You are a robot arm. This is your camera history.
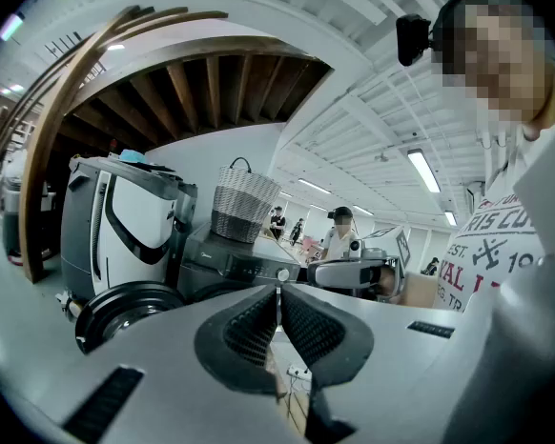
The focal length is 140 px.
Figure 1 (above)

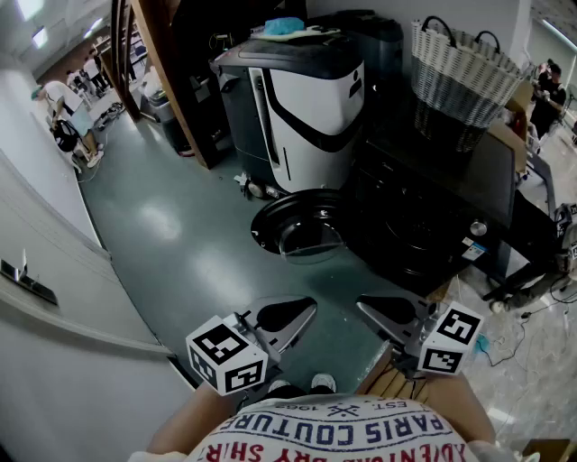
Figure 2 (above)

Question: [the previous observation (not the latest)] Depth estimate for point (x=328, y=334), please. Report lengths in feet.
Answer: 0.2 ft

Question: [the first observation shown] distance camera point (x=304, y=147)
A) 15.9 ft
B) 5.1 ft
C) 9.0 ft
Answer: C

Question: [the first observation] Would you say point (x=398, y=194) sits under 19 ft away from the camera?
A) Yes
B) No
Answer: A

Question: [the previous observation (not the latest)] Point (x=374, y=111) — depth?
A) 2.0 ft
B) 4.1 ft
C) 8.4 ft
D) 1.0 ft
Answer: B

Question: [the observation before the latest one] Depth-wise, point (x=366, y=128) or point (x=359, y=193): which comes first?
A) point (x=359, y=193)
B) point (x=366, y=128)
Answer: B

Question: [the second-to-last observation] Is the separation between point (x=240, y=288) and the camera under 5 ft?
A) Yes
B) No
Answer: A

